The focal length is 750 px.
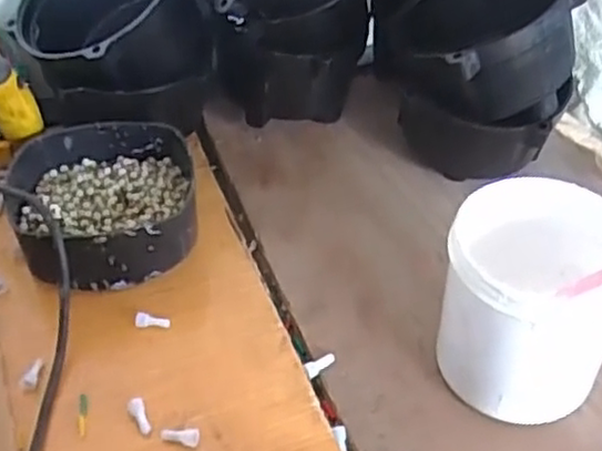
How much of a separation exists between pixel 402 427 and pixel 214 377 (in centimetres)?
11.2

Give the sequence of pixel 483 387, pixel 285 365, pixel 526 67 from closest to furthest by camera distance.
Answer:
pixel 483 387 → pixel 285 365 → pixel 526 67

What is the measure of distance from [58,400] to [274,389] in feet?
0.400

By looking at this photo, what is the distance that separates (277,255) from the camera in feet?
1.714

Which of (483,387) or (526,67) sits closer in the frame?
(483,387)

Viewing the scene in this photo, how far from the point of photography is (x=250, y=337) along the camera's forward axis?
0.461m

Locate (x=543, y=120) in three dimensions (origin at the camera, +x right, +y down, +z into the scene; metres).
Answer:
(0.171, -0.074, 0.521)

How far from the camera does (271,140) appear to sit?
24.55 inches

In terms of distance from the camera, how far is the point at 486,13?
582 mm

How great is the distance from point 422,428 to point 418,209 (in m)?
0.183

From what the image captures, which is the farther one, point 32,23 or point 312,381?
point 32,23

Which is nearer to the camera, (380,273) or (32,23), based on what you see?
(380,273)

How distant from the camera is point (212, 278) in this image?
498 mm

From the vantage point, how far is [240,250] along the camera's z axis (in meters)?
0.519

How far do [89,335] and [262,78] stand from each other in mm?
236

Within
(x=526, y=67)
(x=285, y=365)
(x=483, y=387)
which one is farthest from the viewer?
(x=526, y=67)

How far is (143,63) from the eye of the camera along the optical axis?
1.758ft

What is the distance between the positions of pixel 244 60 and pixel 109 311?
218 mm

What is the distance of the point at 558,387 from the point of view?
40.6 cm

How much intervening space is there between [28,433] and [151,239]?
130mm

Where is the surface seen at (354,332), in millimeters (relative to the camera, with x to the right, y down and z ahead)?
(33, 68, 468)

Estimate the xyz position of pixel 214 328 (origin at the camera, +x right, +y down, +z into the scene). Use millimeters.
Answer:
(-54, 64, 467)

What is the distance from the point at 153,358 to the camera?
0.451 meters
